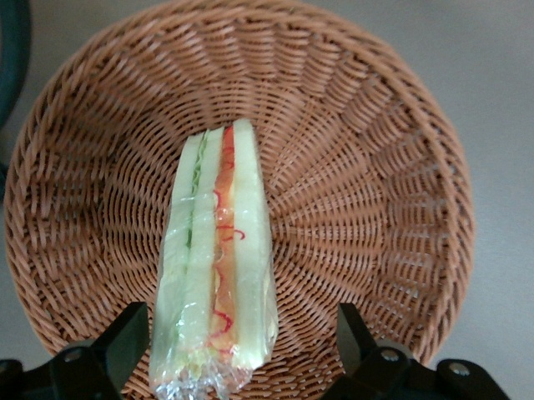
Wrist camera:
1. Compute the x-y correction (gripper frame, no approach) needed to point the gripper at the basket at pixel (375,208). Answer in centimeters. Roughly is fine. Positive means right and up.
(9, 4)
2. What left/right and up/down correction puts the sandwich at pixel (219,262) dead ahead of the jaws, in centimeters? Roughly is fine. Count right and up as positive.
(-1, 3)
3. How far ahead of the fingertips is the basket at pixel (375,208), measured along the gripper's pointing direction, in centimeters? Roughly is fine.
8
